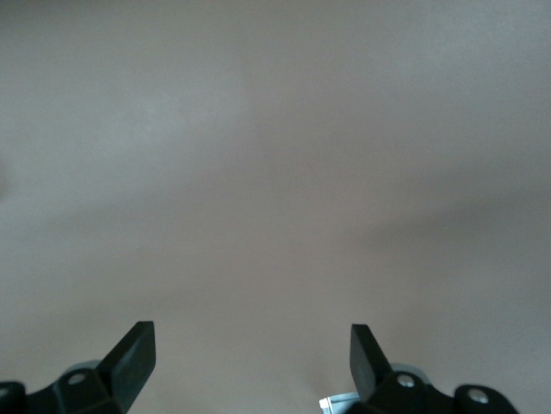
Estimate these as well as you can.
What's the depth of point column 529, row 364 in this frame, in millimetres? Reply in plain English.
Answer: About 619 millimetres from the camera.
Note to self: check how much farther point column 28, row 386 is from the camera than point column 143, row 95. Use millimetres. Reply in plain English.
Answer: It's 155 millimetres farther away.
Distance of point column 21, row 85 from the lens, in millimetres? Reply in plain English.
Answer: Roughly 566 millimetres from the viewpoint.
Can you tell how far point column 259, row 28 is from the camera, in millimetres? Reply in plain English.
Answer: Close to 521 millimetres.
